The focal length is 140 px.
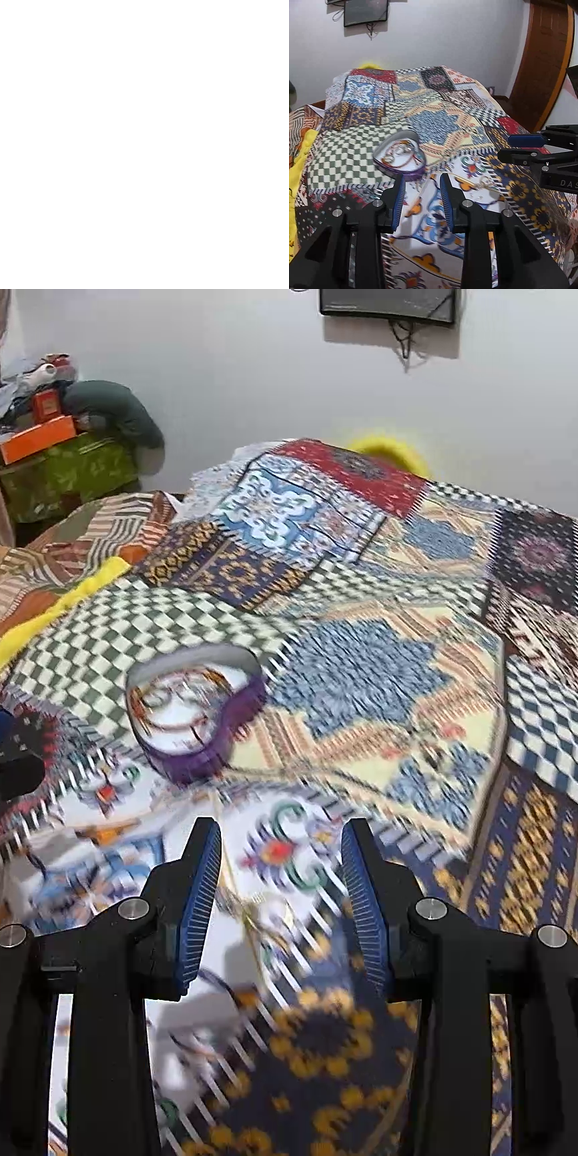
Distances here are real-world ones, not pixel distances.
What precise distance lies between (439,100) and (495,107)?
30.8cm

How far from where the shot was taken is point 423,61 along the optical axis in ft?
4.146

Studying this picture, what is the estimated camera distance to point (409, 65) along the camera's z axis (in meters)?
1.242

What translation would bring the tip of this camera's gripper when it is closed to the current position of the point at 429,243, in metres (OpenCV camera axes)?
(0.007, 0.092, 0.009)

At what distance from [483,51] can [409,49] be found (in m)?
0.922

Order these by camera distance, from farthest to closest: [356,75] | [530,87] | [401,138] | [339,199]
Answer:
[530,87] → [356,75] → [401,138] → [339,199]

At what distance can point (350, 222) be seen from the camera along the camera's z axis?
59mm

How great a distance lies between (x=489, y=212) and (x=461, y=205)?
0.019 metres

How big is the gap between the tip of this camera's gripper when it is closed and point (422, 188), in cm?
10.8

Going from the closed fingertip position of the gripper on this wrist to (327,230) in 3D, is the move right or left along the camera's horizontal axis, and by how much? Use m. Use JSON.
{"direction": "left", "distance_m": 0.046}

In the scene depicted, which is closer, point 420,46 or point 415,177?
point 415,177

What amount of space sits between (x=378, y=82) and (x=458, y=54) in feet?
3.967

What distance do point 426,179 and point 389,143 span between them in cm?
10.3

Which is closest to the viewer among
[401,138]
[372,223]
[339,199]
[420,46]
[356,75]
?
[372,223]

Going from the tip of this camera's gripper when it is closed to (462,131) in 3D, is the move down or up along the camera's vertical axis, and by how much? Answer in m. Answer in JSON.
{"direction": "up", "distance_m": 0.063}

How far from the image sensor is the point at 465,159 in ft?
0.786

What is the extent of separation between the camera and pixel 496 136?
0.327 meters

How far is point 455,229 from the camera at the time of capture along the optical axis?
0.067 m

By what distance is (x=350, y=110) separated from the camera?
15.04 inches

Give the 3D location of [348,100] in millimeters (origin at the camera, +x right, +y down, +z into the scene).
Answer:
(-291, -153, 385)

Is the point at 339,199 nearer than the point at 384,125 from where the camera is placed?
Yes

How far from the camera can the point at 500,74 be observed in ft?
5.535

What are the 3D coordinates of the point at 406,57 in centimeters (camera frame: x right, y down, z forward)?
(-26.4, -88.5, 116.7)

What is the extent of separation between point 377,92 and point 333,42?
1.041 meters

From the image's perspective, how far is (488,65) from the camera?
151.7 centimetres

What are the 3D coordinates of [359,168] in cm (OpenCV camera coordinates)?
(-14.7, 4.8, 24.2)

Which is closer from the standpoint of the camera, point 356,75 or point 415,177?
point 415,177
